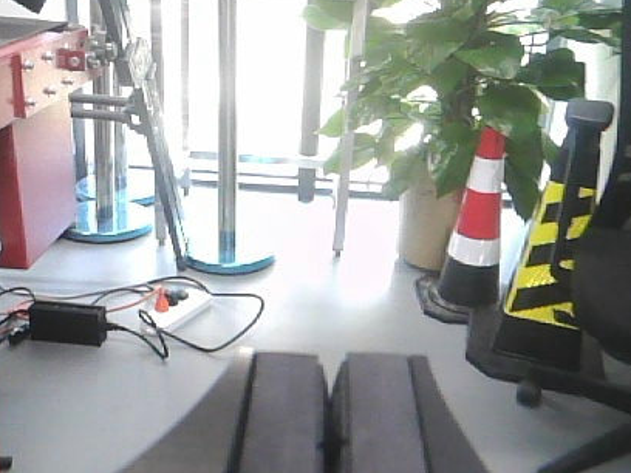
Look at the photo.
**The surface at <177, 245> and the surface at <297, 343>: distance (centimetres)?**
47.3 cm

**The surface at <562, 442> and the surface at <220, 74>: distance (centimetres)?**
127.4 cm

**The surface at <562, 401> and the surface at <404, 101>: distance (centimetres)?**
92.3 cm

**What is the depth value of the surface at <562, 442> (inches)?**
62.2 in

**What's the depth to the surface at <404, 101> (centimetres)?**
216.0 cm

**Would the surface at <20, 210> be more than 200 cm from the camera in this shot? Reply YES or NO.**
NO

